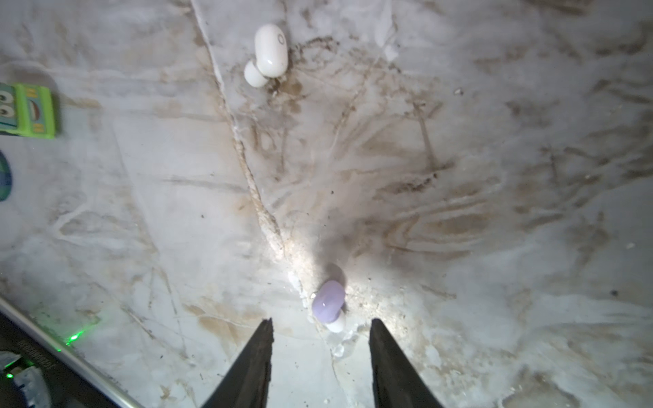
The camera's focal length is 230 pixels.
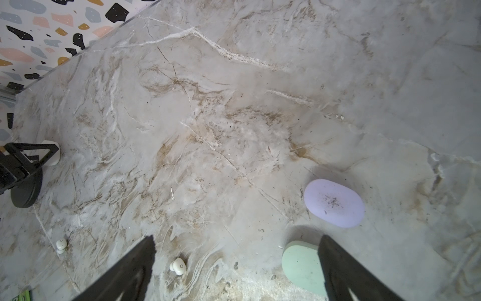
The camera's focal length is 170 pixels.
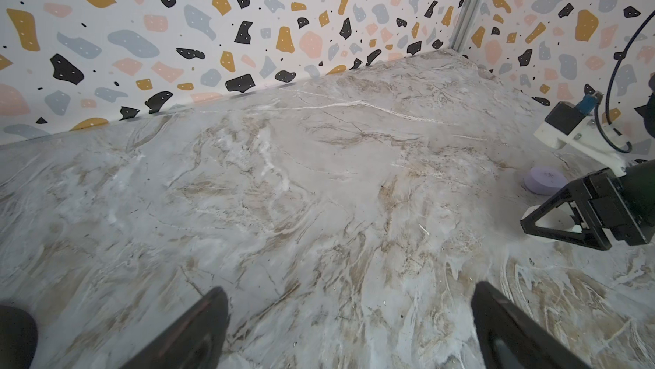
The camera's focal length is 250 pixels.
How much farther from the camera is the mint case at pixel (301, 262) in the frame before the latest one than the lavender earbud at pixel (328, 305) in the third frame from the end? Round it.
6 centimetres
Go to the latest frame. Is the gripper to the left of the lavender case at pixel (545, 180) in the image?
yes
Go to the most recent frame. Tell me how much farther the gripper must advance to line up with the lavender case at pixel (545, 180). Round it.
about 28 centimetres
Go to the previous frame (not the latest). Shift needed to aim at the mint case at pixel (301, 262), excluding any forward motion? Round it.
right by 7 centimetres, down by 10 centimetres
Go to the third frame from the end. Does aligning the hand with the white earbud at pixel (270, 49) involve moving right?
no
